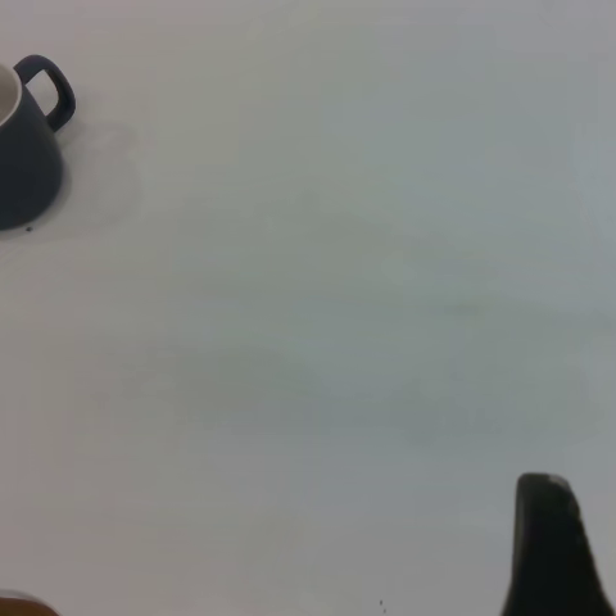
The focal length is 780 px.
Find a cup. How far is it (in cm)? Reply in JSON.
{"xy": [27, 166], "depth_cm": 51.4}
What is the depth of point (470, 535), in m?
0.463
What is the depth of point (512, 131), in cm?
62.6
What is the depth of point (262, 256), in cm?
55.0
